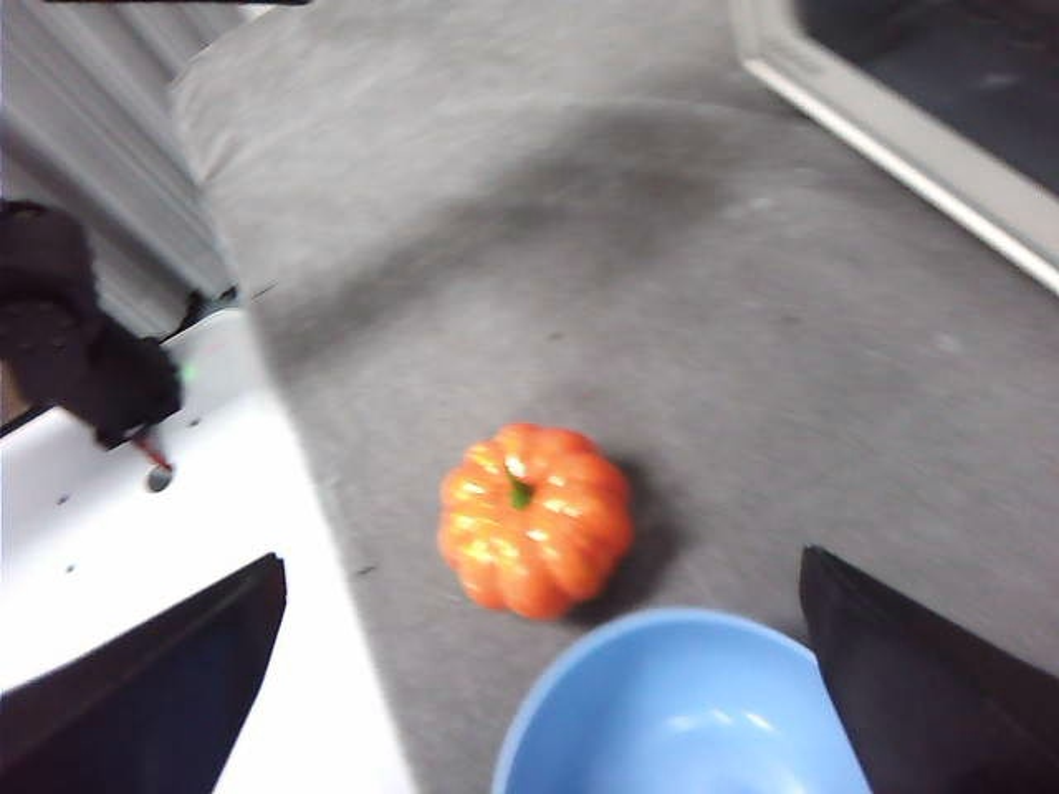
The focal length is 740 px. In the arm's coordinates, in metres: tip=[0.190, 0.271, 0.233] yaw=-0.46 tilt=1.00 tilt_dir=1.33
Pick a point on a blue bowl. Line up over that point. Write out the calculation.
Blue bowl: at (670, 702)
Spot straight below the gripper: (714, 764)
Error right in the picture ≈ -0.012 m
Error up in the picture ≈ 0.021 m
Picture right, in the arm's axes = (cos(yaw), sin(yaw)) = (cos(-0.46), sin(-0.46)) = (0.896, -0.444)
Picture up, in the arm's axes = (-sin(yaw), cos(yaw)) = (0.444, 0.896)
Move = error right × picture right + error up × picture up = -0.012 × (0.896, -0.444) + 0.021 × (0.444, 0.896) = (-0.001, 0.024) m
Target = tip + move = (0.190, 0.271) + (-0.001, 0.024) = (0.189, 0.295) m
Length of the move = √((-0.001)² + 0.024²) = 0.024 m
Lined up before moving (within 0.02 m)? 0.024 ≥ 0.02, so no
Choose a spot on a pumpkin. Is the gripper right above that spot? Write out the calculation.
Pumpkin: at (535, 533)
Spot straight below the gripper: (714, 764)
Error right in the picture ≈ -0.054 m
Error up in the picture ≈ 0.078 m
Picture right, in the arm's axes = (cos(yaw), sin(yaw)) = (cos(-0.46), sin(-0.46)) = (0.896, -0.444)
Picture up, in the arm's axes = (-sin(yaw), cos(yaw)) = (0.444, 0.896)
Move = error right × picture right + error up × picture up = -0.054 × (0.896, -0.444) + 0.078 × (0.444, 0.896) = (-0.014, 0.094) m
Target = tip + move = (0.190, 0.271) + (-0.014, 0.094) = (0.176, 0.365) m
Length of the move = √((-0.014)² + 0.094²) = 0.095 m
Lined up (within 0.02 m)? 0.095 ≥ 0.02, so no
